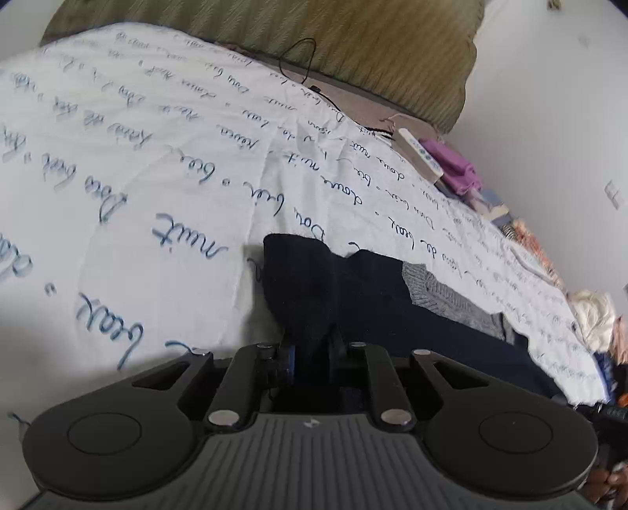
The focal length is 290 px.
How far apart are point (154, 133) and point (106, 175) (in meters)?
0.062

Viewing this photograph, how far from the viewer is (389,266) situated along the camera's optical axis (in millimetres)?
233

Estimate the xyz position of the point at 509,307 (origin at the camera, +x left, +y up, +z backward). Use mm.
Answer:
(-292, -68, -355)

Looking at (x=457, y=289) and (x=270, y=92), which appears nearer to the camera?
(x=457, y=289)

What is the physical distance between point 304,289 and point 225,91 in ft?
0.875

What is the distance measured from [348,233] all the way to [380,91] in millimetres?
1046

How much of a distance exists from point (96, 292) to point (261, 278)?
9.0cm

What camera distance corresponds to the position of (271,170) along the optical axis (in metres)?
0.231

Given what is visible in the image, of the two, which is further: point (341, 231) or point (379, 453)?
point (341, 231)

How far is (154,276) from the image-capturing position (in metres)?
0.128

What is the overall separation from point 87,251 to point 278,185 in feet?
0.488

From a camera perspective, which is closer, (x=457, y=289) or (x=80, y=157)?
(x=80, y=157)

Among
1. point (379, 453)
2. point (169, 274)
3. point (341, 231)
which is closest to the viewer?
point (379, 453)

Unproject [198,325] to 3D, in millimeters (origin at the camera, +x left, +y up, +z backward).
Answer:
(52, -30, -127)

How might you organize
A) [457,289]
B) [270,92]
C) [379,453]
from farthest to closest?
[270,92]
[457,289]
[379,453]

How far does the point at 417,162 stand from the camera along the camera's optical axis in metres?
0.675

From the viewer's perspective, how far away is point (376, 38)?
29.30 inches

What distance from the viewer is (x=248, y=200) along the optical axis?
19.6 cm

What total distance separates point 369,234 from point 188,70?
0.279 m

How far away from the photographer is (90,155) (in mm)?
141

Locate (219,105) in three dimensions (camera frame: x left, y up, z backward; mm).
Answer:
(93, 159, -258)

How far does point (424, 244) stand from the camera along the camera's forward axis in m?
0.300

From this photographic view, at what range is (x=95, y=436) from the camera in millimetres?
42
